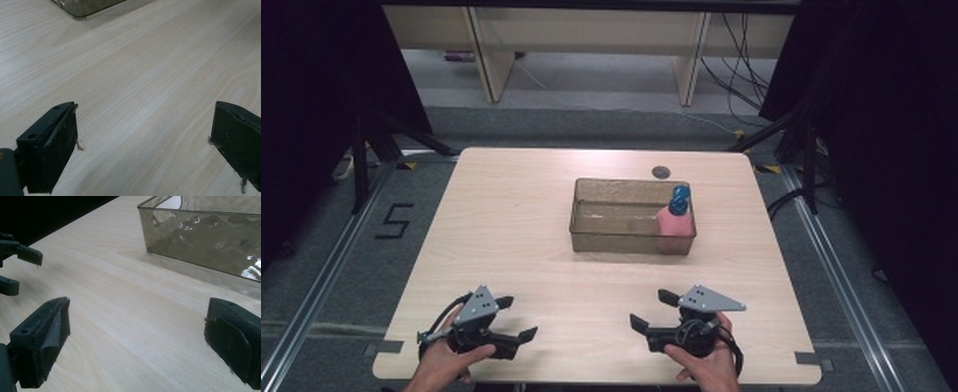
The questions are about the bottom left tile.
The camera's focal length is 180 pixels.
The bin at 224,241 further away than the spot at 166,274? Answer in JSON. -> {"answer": false}
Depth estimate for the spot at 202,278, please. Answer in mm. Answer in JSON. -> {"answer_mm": 234}
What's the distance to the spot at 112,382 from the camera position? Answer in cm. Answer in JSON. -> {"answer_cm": 16.1}
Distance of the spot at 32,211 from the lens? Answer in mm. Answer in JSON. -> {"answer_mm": 820}
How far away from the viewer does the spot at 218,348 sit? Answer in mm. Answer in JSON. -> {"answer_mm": 88}
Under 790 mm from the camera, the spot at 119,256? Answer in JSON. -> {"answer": true}
